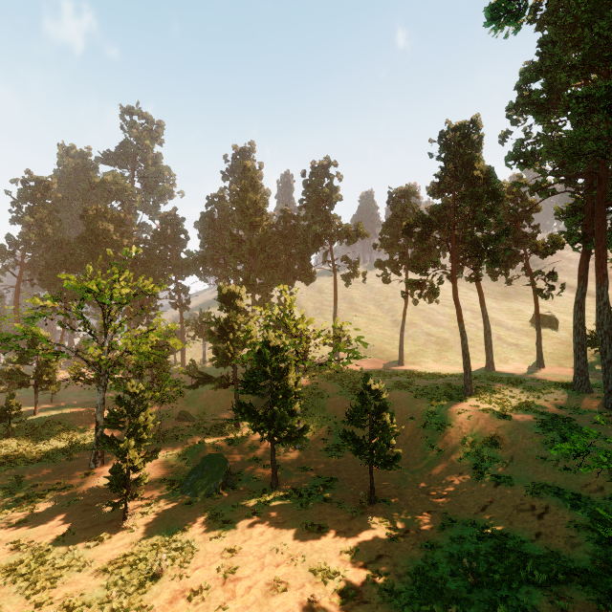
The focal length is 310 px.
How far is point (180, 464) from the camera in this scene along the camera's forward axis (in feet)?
67.0

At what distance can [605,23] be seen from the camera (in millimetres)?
19594

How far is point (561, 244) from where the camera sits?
34688 mm

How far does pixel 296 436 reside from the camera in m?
18.5

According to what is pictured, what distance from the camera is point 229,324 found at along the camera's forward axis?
27.9 meters

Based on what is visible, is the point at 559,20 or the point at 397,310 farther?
the point at 397,310

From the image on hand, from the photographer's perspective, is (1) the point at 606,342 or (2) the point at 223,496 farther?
(1) the point at 606,342

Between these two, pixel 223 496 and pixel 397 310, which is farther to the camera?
pixel 397 310

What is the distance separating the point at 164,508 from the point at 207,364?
121ft

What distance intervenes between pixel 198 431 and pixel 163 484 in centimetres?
963

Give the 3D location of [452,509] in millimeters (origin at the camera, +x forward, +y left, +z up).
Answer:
(14531, -6970, -9650)

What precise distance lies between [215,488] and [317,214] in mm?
35487

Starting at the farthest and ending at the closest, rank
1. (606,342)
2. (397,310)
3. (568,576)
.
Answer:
(397,310)
(606,342)
(568,576)

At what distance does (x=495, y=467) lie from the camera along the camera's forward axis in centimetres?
1720

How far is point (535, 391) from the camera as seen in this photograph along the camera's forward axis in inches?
1030

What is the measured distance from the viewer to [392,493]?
16250 millimetres

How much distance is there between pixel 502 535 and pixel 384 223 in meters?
36.5

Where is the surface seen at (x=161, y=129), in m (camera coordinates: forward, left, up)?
(74.31, 35.18, 42.85)

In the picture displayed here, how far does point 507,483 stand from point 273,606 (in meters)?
12.6

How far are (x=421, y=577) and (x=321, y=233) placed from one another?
36.8m

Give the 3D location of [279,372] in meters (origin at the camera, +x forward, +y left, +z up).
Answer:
(18.89, 1.62, -4.10)

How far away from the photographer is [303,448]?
23.1 m

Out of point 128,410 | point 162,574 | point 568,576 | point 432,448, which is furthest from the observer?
point 432,448
